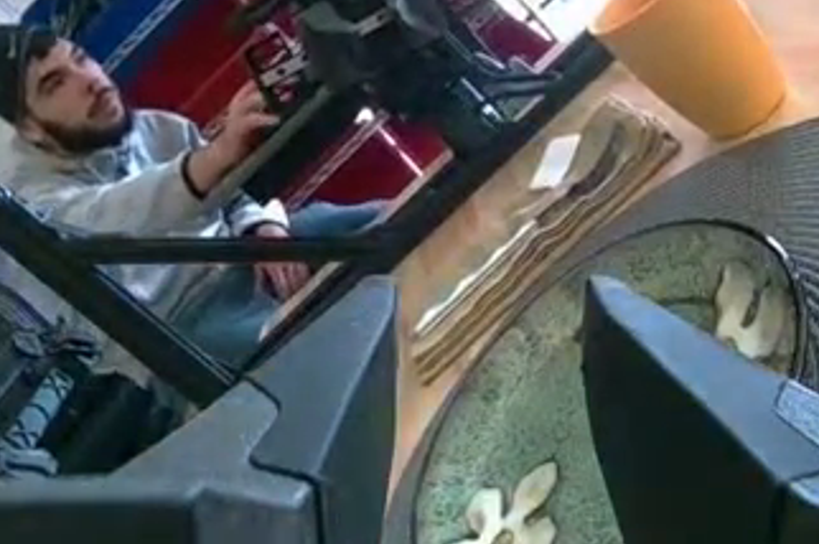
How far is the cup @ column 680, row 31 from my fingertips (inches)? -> Approximately 14.8 inches.
